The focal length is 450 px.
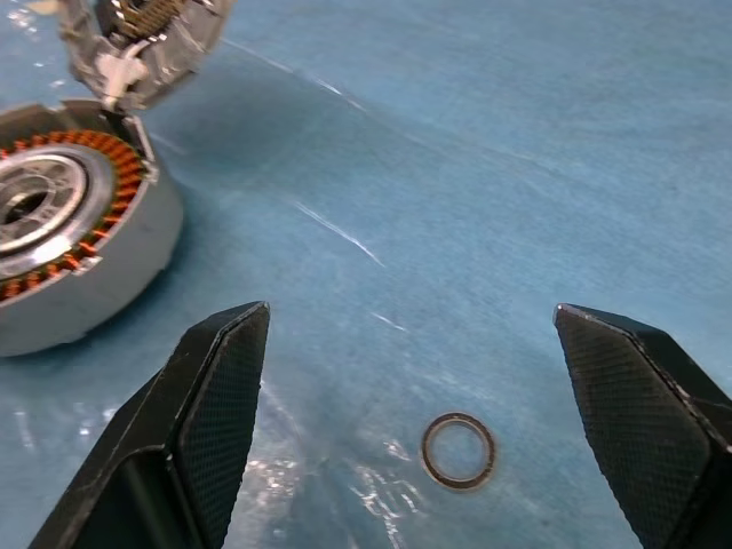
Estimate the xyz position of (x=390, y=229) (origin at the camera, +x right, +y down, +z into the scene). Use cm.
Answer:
(1.2, -1.8, 17.1)

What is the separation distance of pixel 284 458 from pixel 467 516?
0.05m

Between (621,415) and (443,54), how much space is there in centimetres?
21.0

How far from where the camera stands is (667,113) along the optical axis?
19.6cm

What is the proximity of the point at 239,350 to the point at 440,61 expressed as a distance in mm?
202

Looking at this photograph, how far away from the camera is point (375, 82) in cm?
22.4

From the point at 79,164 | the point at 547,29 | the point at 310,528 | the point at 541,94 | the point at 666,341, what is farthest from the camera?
the point at 547,29

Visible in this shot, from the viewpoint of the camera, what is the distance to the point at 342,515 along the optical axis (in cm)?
12.1

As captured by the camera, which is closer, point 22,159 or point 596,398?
point 596,398

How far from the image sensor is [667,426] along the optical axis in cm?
6.5

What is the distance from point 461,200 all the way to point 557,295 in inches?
2.04

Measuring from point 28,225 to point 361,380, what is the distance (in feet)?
0.38

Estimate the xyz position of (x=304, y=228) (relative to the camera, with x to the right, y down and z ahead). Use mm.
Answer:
(-21, -19, 175)

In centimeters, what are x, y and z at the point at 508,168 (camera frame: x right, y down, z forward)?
(6.1, -4.5, 18.5)

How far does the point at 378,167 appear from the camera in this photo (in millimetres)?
190

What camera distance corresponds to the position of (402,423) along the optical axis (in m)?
0.13

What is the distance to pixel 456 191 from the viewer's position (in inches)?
7.08

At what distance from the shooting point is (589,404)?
0.287 feet

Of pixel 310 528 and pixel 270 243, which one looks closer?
pixel 310 528

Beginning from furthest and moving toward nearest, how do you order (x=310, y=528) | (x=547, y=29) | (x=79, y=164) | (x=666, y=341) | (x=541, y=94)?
(x=547, y=29) > (x=541, y=94) > (x=79, y=164) > (x=310, y=528) > (x=666, y=341)

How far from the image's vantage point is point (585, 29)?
237 millimetres

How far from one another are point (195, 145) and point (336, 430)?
0.14m

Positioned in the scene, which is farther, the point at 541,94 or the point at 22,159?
the point at 541,94
